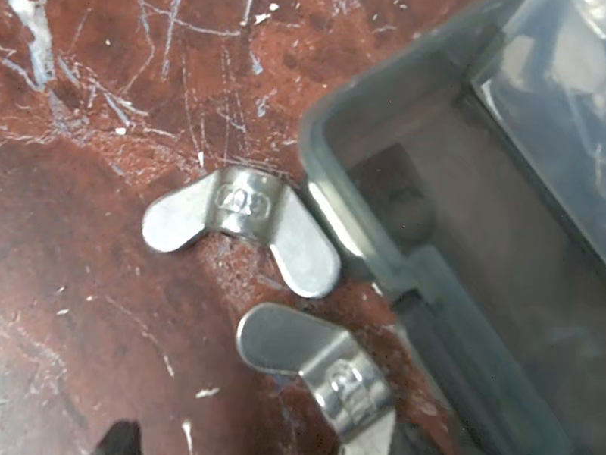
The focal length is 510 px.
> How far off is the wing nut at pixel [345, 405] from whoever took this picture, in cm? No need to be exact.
13 cm.
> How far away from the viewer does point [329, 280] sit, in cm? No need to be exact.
13 cm.
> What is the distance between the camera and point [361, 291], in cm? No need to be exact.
15 cm.
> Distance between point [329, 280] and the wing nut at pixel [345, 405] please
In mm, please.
27 mm.
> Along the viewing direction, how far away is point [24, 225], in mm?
141 mm.
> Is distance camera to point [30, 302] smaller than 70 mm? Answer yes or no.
No.
